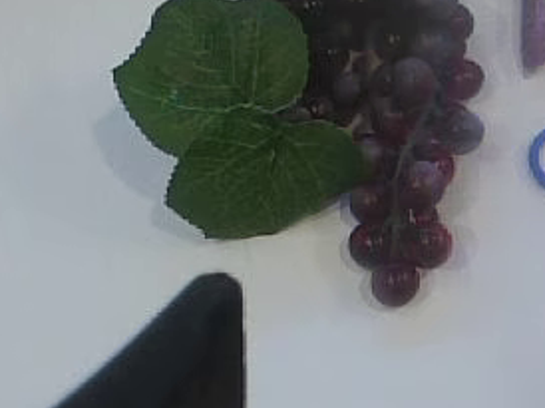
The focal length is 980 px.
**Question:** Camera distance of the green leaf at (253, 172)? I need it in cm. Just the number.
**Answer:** 37.0

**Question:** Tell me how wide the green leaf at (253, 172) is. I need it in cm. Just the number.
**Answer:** 6.8

